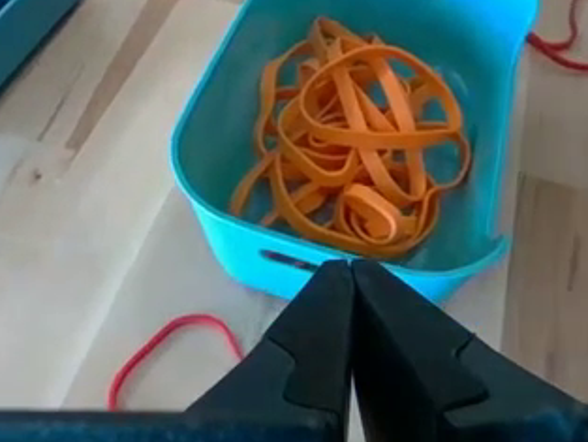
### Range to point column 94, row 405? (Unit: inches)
7.8 in

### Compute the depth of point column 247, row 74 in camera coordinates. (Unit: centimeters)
23.1 cm

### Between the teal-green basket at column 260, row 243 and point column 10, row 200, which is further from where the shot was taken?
point column 10, row 200

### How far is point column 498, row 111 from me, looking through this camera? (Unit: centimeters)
22.7 cm

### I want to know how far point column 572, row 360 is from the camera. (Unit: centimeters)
21.2 cm

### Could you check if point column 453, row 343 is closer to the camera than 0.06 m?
nope

